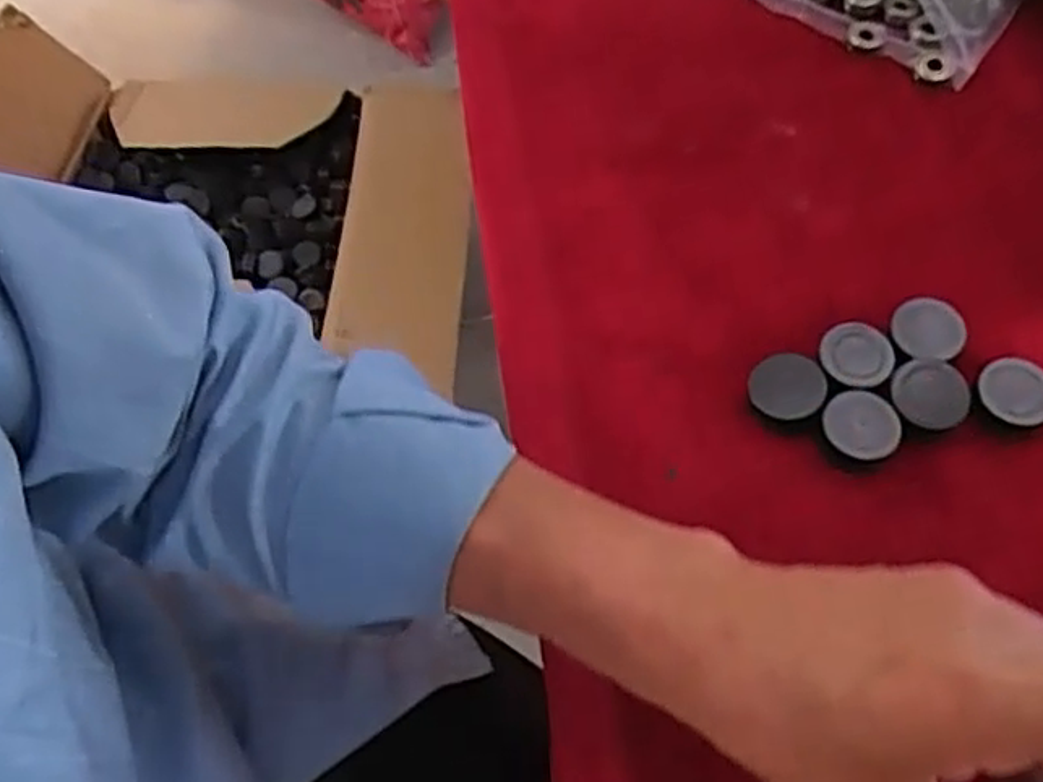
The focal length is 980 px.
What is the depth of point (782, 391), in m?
0.413
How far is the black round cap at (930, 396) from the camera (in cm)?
41.3
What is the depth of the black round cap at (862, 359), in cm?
42.0
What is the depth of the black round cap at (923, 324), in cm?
42.8
